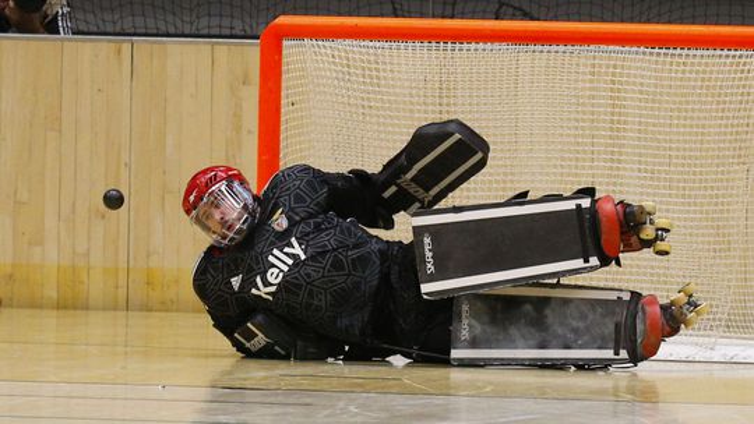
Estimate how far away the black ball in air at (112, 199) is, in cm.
1671.9
